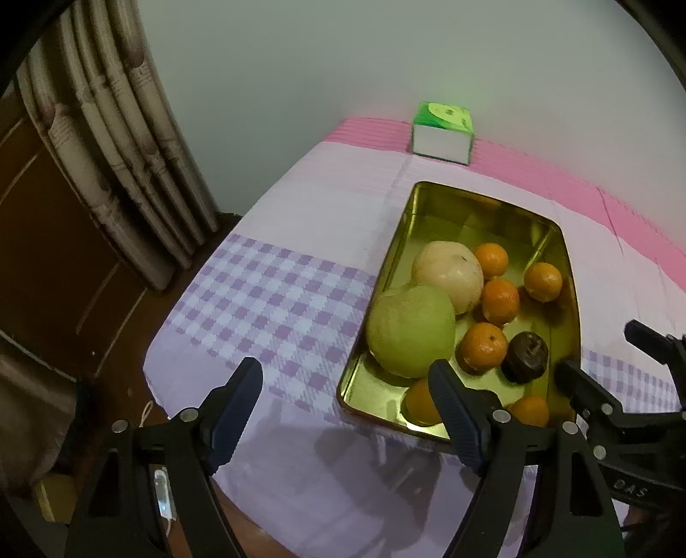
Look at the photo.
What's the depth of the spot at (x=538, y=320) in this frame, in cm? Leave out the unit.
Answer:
21.0
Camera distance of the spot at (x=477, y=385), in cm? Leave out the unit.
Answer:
18.8
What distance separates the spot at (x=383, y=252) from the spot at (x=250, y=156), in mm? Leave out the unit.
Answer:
668
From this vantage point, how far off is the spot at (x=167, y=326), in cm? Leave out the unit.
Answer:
24.3
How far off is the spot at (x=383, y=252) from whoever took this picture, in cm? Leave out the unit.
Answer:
27.0
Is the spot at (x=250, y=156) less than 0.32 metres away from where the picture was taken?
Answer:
no
